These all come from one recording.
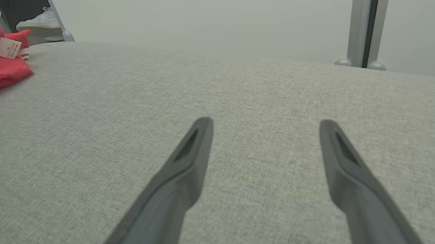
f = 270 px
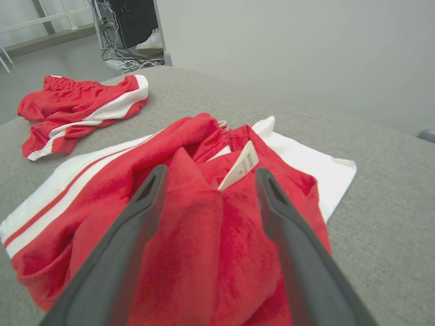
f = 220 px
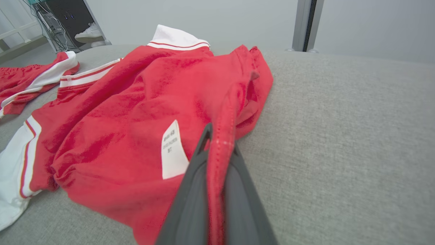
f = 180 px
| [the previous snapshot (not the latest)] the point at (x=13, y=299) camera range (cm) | 15.4 |
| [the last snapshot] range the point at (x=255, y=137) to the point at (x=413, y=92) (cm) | 18.9 |
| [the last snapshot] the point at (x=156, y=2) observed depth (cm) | 64.6 |
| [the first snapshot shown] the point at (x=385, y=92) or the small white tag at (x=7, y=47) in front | point at (x=385, y=92) |
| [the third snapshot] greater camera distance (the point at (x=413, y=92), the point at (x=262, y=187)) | point at (x=413, y=92) |
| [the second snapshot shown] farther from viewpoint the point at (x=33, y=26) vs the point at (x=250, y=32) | point at (x=33, y=26) |
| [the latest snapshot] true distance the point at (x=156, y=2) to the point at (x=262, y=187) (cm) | 76.5 |
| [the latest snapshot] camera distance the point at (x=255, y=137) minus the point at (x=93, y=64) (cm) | -21.3 |
